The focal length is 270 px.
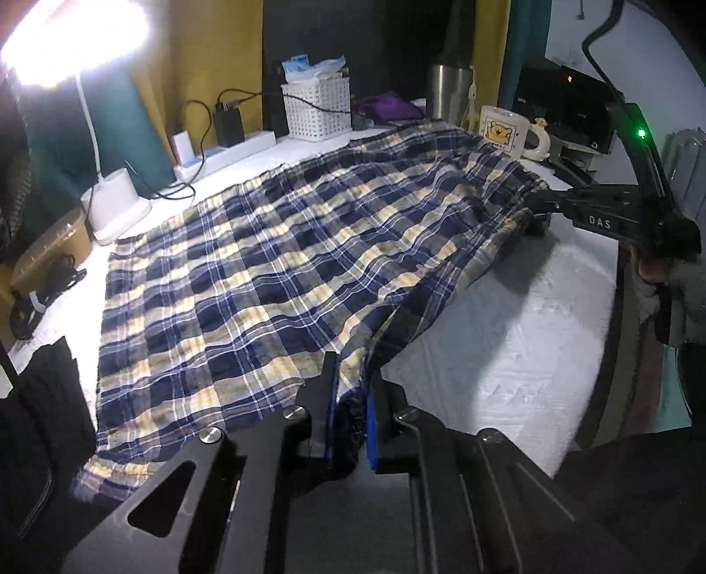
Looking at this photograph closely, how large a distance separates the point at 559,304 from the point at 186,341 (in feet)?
0.978

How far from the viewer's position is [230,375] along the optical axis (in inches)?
5.76

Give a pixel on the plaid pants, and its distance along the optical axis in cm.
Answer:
(274,264), 20.3 cm

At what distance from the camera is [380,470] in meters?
0.064

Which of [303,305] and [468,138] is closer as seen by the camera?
[303,305]

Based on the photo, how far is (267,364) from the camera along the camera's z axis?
0.150 metres

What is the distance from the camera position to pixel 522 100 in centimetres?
81.7

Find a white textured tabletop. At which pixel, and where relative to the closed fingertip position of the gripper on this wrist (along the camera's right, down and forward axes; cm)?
(524, 346), offset (12.5, 0.3, 3.3)

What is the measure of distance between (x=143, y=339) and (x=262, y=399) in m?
0.109

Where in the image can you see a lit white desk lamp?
[117,207]

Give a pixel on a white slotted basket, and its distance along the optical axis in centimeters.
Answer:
[318,108], 38.1 centimeters

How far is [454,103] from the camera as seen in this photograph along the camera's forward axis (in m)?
0.373

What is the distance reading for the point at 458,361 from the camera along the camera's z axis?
16.0 cm

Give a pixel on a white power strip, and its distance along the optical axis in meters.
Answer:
[230, 149], 0.386 meters

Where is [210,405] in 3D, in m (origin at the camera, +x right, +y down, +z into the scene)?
(-0.081, 0.064, 0.132)

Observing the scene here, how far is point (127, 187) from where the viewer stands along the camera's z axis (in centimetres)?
29.1

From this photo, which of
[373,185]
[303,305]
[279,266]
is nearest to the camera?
[303,305]

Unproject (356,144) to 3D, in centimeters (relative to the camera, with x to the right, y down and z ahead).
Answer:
(0.7, -17.5, 28.4)

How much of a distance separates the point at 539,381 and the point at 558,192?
17.4 cm

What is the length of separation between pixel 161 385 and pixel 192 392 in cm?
2.6

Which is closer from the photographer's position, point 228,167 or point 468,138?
point 468,138

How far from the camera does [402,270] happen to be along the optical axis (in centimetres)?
18.0
